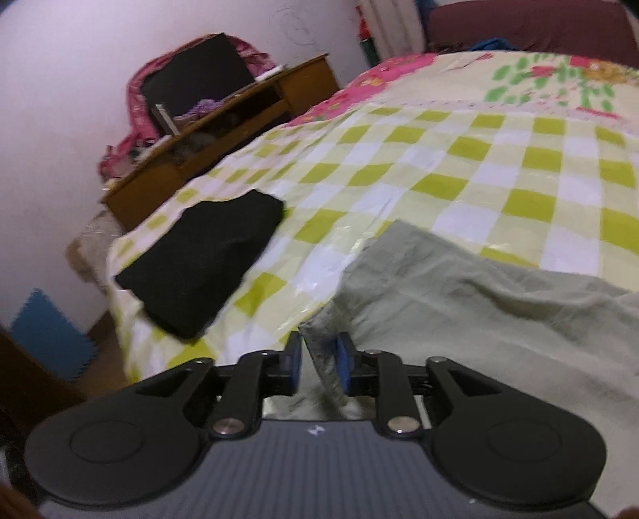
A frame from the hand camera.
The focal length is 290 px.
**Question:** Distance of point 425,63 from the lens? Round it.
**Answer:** I'd say 0.9 meters.

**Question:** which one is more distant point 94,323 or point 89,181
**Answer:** Point 94,323 is more distant.

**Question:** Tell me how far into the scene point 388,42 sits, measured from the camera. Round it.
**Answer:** 1.7 meters.

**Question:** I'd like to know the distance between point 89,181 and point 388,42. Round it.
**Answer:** Somewhere around 2.2 meters.

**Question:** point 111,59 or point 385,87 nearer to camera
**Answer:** Point 385,87, by the look of it.

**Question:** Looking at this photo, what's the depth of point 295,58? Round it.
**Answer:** Looks like 1.7 meters.

